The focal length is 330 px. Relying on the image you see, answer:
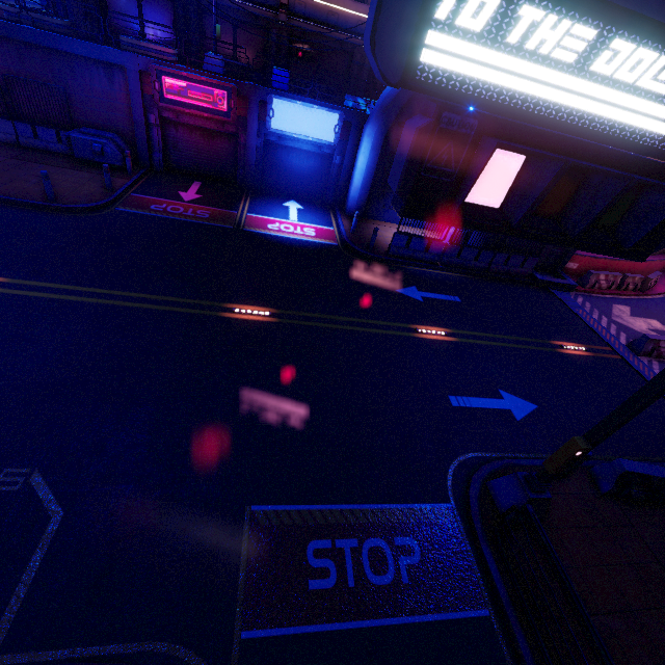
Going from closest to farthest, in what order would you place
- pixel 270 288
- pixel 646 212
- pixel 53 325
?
pixel 646 212 → pixel 53 325 → pixel 270 288

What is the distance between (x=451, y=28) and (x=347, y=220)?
16441 mm

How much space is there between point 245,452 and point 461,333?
8.81 meters

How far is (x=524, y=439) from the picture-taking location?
895 cm

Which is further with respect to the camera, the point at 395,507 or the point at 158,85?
the point at 158,85

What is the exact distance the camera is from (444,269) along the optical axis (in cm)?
1599

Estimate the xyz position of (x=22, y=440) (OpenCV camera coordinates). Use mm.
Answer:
(-5783, 2005, 6199)

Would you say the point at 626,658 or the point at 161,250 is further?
the point at 161,250

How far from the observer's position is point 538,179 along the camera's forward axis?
97.0 inches

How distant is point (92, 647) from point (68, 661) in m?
0.27

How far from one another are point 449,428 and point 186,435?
249 inches

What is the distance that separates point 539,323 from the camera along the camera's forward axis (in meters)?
14.1

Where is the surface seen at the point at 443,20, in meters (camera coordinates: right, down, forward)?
(0.64, -1.81, 1.92)

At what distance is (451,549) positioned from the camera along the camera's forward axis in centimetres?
638

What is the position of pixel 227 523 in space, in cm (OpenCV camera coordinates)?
(-187, 338, 589)

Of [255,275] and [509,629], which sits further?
[255,275]

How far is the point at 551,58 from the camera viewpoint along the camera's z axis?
2092 millimetres

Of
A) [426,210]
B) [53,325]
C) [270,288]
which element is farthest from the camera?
[270,288]

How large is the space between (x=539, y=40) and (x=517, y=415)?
9.56 meters

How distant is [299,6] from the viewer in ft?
58.5

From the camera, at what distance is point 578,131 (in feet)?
7.77

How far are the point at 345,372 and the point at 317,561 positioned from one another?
465cm

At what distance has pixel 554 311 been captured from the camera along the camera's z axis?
15367mm
